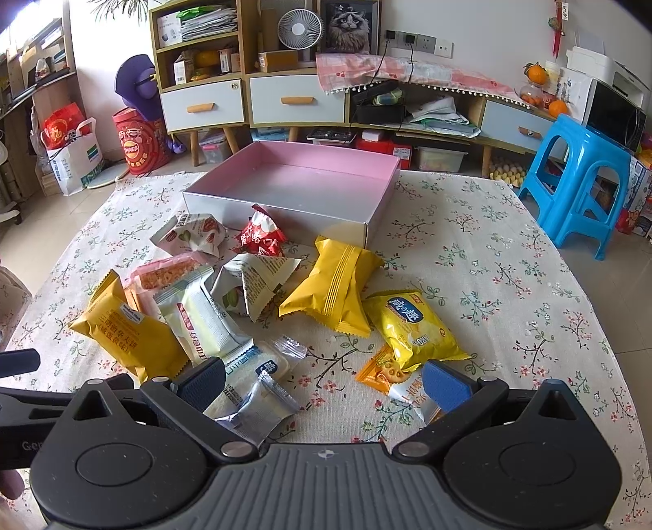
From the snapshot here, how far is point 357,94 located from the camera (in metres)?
0.952

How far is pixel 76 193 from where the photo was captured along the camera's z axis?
1.214 metres

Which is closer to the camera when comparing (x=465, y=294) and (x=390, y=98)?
(x=465, y=294)

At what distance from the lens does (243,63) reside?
0.877 metres

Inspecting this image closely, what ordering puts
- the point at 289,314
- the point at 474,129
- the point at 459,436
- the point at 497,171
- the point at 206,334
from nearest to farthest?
1. the point at 459,436
2. the point at 206,334
3. the point at 289,314
4. the point at 474,129
5. the point at 497,171

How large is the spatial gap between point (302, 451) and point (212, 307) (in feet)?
0.644

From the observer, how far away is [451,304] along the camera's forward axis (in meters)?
0.287

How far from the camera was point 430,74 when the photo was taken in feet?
2.906

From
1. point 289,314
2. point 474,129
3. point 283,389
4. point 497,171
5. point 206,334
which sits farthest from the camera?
point 497,171

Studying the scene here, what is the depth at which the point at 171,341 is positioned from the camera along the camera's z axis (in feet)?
0.763

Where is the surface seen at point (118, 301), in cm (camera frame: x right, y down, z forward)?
(-17.9, 1.1, 21.5)

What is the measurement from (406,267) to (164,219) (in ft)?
1.138

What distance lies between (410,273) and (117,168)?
1734 millimetres

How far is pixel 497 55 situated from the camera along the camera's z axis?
91.3 cm

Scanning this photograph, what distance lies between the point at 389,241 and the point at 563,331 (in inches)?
9.23

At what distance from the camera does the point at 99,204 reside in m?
1.093

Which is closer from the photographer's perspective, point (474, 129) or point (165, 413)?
point (165, 413)

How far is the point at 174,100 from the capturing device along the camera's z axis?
94.8 cm

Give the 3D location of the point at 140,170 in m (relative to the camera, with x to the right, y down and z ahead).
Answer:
(-0.932, -0.589, 1.220)

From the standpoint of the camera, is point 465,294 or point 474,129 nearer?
point 465,294

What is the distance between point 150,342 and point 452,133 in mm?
1188

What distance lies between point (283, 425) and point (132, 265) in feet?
0.934

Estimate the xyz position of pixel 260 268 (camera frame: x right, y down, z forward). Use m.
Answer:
(-0.058, -0.017, 0.256)
